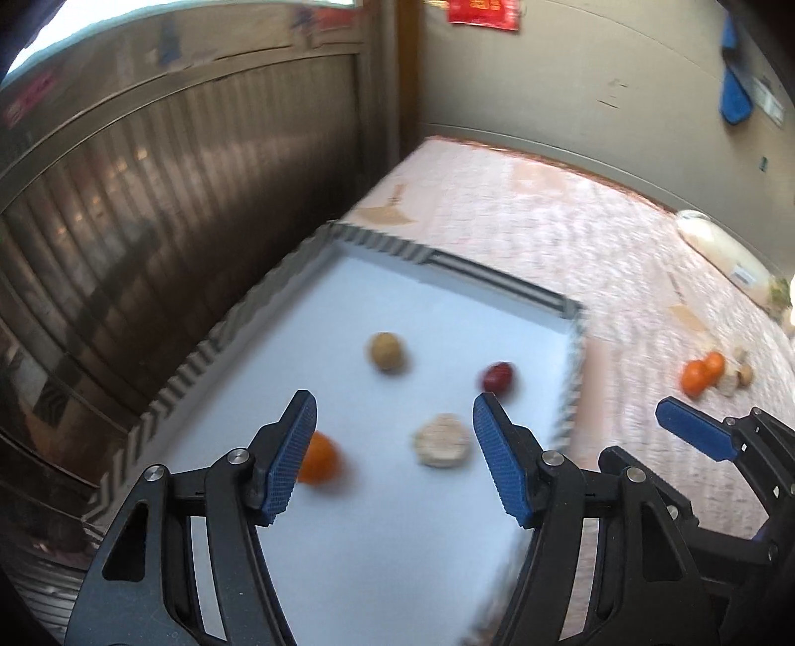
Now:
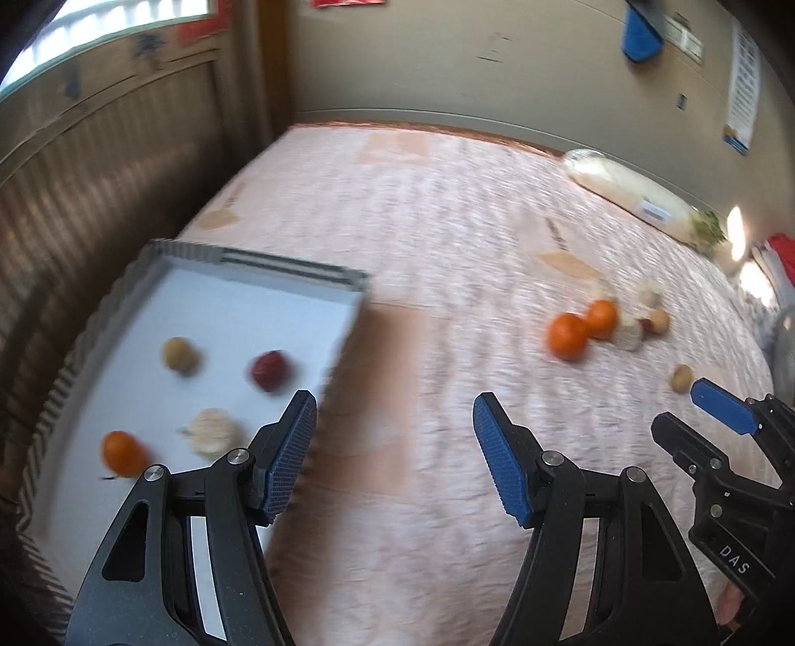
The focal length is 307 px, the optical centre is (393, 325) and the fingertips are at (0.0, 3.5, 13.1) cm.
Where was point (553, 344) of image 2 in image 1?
[685, 384]
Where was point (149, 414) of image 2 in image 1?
[344, 411]
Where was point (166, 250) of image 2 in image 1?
[350, 235]
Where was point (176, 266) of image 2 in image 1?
[351, 255]
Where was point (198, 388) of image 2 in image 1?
[411, 390]
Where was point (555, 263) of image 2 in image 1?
[679, 315]
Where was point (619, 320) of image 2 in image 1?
[725, 370]
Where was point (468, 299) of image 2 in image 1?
[630, 338]
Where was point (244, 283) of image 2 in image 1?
[443, 289]
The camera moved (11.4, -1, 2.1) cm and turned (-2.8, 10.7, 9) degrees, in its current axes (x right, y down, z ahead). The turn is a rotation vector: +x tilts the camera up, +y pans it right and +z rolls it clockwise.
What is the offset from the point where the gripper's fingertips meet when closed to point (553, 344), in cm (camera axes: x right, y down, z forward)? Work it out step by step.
Match in image 1: (685, 384)
Lens distortion: too large to triangulate
Depth by eye ≈ 20.1 cm
Right of the camera ≈ 11.6 cm
Down from the camera ≈ 1.4 cm
Offset = (right, down, depth) − fingertips = (11.6, 1.4, 20.1) − (0.0, 3.5, 13.1) = (11.6, -2.1, 7.0) cm
Would the fingertips close on that exact spot? no
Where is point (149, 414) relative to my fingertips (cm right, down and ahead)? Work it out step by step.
Match in image 1: (344, 411)
Lens distortion: too large to triangulate
Depth by eye ≈ 16.2 cm
Right of the camera ≈ -17.6 cm
Down from the camera ≈ 6.4 cm
Offset = (right, down, depth) − fingertips = (-17.6, 6.4, 16.2) − (0.0, 3.5, 13.1) = (-17.6, 2.9, 3.1) cm
Would the fingertips close on that exact spot? no
